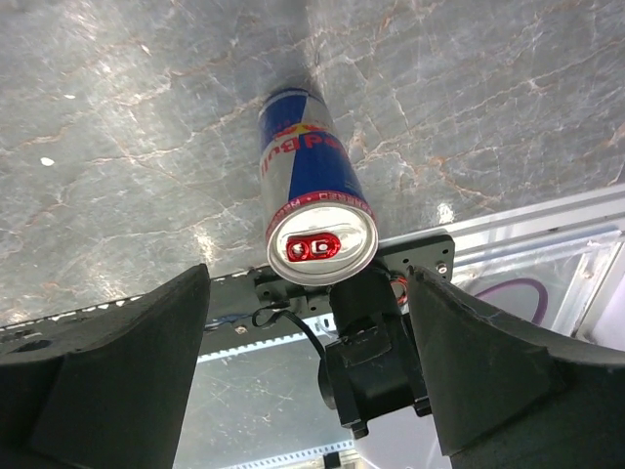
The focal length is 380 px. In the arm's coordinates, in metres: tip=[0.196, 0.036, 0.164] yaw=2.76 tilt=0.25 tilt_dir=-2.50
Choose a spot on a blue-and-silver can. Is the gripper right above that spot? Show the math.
Blue-and-silver can: at (319, 222)
Where the gripper would land: (300, 238)
Error right in the picture ≈ 0.009 m
Error up in the picture ≈ 0.008 m
Picture right, in the arm's axes = (cos(yaw), sin(yaw)) = (cos(2.76), sin(2.76)) = (-0.928, 0.372)
Picture up, in the arm's axes = (-sin(yaw), cos(yaw)) = (-0.372, -0.928)
Move = error right * picture right + error up * picture up = 0.009 * (-0.928, 0.372) + 0.008 * (-0.372, -0.928) = (-0.011, -0.004) m
Goal = tip + move = (0.196, 0.036) + (-0.011, -0.004) = (0.185, 0.032) m
Distance to move = sqrt((-0.011)^2 + (-0.004)^2) = 0.012 m
Lined up (within 0.02 m)? 0.012 < 0.02, so yes
